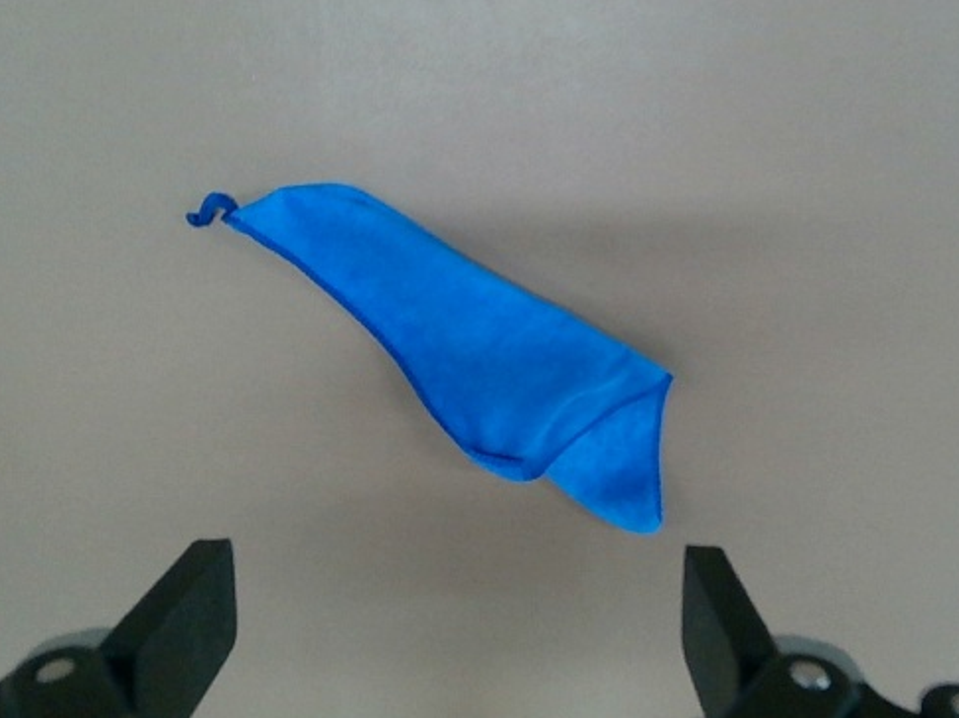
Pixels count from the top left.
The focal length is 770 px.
Should you shift left or right to be lined up with the royal-blue towel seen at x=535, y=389?
Answer: right
Estimate how much forward motion is left before the fingertips draw even with the royal-blue towel. Say it as you would aloud.
Answer: thirty-four centimetres
